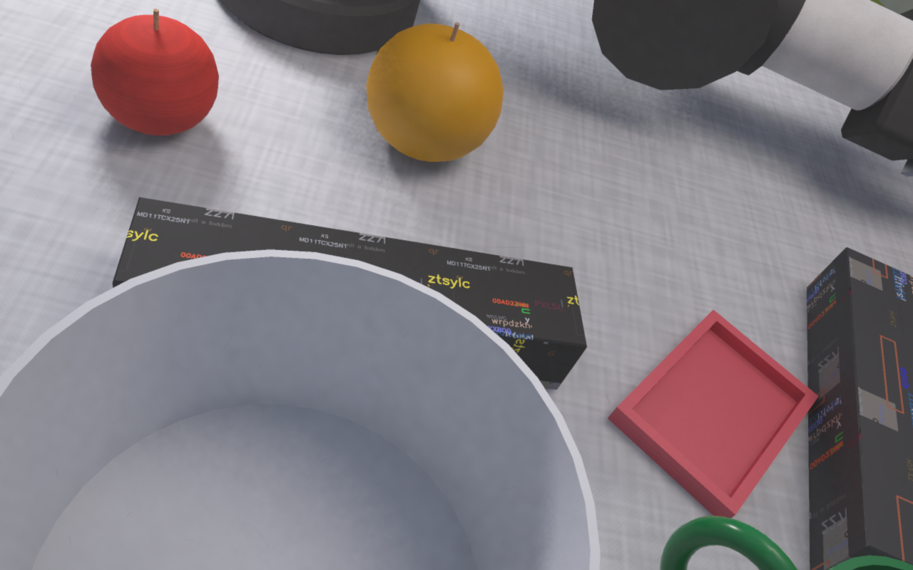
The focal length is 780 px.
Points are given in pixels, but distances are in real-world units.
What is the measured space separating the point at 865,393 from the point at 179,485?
1.030 feet

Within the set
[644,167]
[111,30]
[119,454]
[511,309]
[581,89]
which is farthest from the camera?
[581,89]

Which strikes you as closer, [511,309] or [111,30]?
[511,309]

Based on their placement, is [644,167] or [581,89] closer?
[644,167]

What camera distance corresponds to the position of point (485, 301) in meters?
0.35

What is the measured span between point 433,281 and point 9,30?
0.929ft

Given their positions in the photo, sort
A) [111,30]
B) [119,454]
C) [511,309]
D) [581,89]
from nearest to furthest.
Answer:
[119,454] < [511,309] < [111,30] < [581,89]

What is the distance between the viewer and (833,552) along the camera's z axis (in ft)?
1.11

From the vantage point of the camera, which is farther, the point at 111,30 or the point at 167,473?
the point at 111,30

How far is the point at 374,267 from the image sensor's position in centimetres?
26.4

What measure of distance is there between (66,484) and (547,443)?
6.47 inches

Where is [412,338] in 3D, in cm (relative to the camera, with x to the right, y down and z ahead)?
(-1.6, 1.9, 28.0)

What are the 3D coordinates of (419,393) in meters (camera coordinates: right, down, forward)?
(-0.014, 0.042, 0.298)

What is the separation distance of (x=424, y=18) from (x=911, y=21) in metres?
0.32

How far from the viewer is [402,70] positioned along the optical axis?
40.3cm

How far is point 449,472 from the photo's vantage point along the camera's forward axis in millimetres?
309

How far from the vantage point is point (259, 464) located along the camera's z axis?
304 mm

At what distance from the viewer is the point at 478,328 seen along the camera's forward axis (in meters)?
0.26

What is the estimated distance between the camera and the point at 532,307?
352mm

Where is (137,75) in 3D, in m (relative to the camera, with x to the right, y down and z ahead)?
(-0.150, -0.098, 0.365)

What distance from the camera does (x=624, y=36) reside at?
47.8 centimetres

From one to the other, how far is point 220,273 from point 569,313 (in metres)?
0.17

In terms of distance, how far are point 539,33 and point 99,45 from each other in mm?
323
